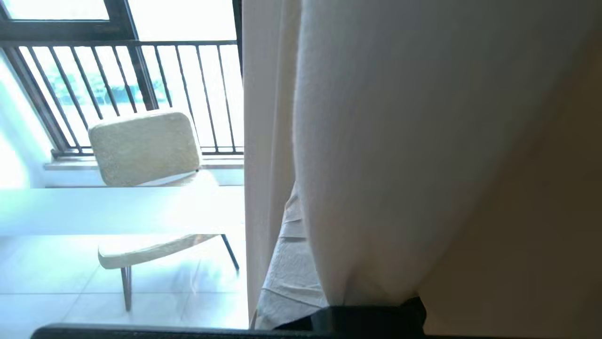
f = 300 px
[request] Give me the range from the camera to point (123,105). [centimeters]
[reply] 182.4
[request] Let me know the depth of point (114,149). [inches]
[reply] 58.8
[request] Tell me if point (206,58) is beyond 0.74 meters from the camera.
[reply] yes
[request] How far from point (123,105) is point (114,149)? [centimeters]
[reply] 46.6
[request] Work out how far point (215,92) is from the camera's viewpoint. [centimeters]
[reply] 176.2
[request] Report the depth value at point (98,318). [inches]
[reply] 56.6
